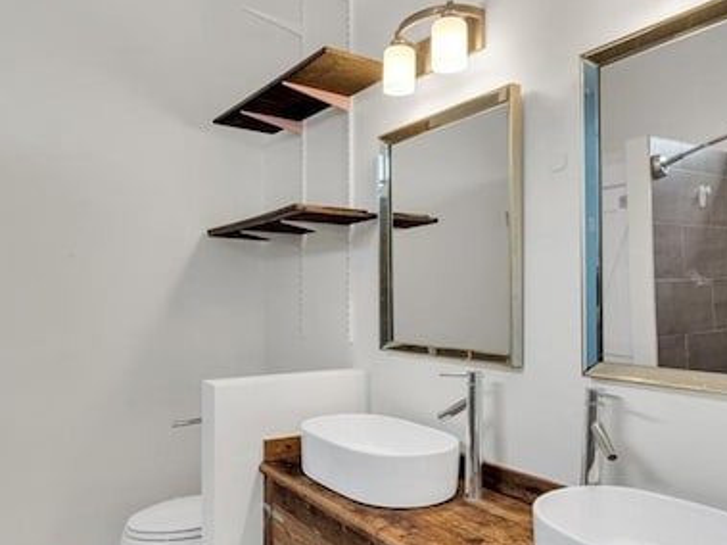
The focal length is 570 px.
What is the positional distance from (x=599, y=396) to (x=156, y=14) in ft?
8.12

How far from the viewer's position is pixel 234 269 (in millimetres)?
2796

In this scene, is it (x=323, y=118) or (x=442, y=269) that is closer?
(x=442, y=269)

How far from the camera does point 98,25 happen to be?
2.49 m

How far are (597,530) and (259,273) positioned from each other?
2.05 m

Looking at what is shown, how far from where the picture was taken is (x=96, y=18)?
2.49 meters

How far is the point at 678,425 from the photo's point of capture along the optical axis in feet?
3.92

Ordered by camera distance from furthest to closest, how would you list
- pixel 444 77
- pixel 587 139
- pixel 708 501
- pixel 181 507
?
pixel 181 507 → pixel 444 77 → pixel 587 139 → pixel 708 501

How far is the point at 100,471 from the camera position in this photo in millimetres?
2415

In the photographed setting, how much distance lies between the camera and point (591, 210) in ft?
4.49

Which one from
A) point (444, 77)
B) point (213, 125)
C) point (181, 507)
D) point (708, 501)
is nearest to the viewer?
point (708, 501)

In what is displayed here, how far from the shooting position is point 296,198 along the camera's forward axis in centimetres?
261

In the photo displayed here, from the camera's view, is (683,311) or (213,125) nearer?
(683,311)

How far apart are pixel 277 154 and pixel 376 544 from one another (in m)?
1.98

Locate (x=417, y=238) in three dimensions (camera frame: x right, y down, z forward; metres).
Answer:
(0.18, -0.11, 1.92)

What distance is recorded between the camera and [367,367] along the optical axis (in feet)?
6.87

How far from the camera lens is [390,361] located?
1.99 metres

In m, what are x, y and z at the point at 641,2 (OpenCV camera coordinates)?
(0.62, -0.59, 1.31)

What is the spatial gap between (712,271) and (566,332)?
36 centimetres

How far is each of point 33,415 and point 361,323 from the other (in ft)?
4.62

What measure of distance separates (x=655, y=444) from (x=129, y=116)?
2.38m

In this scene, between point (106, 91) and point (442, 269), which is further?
point (106, 91)

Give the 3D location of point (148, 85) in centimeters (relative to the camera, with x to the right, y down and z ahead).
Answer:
(-97, -84, 260)
